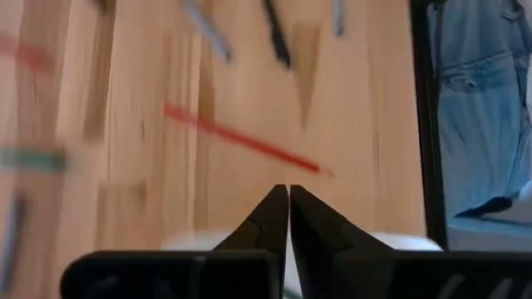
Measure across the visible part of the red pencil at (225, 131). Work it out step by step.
Actual span ≈ 18.2 cm
Endpoints: (165, 108), (331, 172)
Apparent span = √((331 − 165)² + (172 − 108)²) = 178 px
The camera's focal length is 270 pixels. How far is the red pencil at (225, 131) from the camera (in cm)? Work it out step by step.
Distance from the camera = focal length × actual span ÷ apparent span = 270 × 18.2 ÷ 178 = 27.6 cm
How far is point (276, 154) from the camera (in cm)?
27.6
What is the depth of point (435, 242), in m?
0.28
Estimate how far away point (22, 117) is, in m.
0.26
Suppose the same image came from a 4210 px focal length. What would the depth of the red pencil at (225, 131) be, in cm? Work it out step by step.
Distance from the camera = focal length × actual span ÷ apparent span = 4210 × 18.2 ÷ 178 = 430.5 cm
